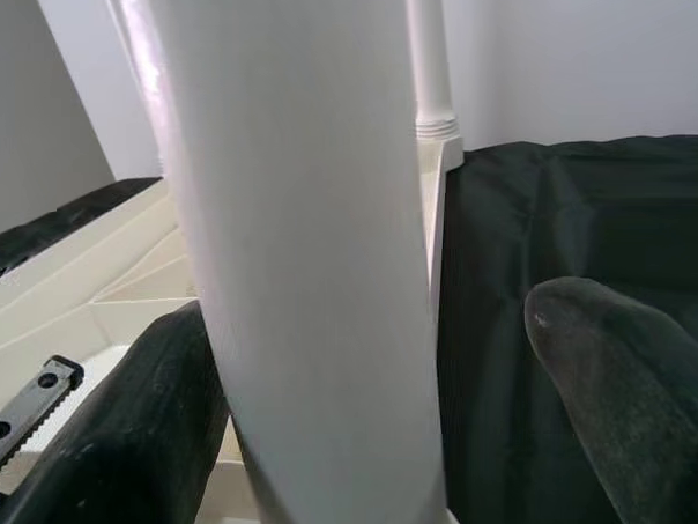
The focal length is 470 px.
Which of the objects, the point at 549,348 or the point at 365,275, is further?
the point at 549,348

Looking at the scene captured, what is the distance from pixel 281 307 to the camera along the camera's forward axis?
6.3 centimetres

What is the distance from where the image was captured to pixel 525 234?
441 millimetres

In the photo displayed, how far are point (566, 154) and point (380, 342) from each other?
23.24 inches

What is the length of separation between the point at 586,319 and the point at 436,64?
1.684 feet

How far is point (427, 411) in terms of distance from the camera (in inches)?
3.08

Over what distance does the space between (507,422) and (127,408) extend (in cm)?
21.7

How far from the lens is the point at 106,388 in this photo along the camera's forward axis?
0.06 metres

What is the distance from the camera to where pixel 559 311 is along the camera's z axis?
0.283 feet

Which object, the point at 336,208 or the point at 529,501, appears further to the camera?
the point at 529,501

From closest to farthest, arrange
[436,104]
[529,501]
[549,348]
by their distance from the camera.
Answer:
[549,348]
[529,501]
[436,104]

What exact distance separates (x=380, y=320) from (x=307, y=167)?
2.4 centimetres

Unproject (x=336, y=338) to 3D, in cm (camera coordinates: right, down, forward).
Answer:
(-0.2, 1.1, 6.5)

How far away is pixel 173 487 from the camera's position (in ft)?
0.20

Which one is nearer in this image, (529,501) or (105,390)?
(105,390)

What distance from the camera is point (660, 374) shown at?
62 millimetres

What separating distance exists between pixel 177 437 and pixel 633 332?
0.222ft

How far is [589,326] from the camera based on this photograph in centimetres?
7.7

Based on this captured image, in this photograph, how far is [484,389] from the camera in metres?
0.26

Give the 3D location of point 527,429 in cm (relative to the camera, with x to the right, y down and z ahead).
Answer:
(8.9, 8.4, 23.0)

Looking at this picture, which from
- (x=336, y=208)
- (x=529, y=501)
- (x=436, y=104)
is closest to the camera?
(x=336, y=208)

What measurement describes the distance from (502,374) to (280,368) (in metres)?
0.23

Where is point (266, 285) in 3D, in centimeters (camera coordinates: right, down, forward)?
(-1.1, 0.3, 6.2)
